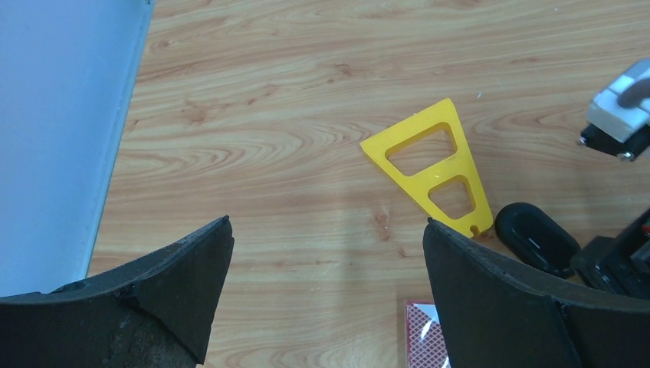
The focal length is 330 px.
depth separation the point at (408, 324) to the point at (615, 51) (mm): 55
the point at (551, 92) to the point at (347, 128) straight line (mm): 196
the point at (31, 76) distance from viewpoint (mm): 375
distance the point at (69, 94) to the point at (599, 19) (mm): 604
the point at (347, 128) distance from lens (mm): 346
